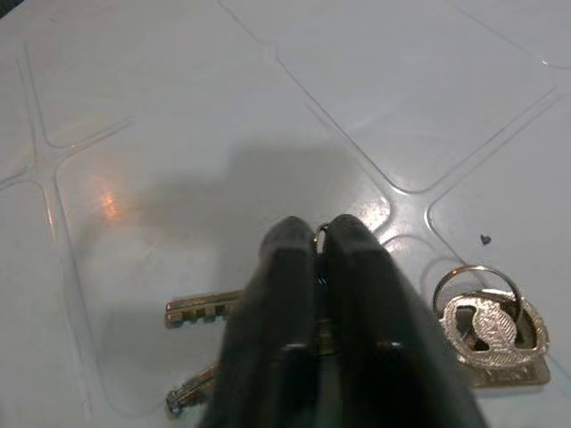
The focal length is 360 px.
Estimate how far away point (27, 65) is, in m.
0.20
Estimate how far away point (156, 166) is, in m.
0.15
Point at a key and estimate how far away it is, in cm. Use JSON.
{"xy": [500, 352], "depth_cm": 9.0}
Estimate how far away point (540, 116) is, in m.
0.15
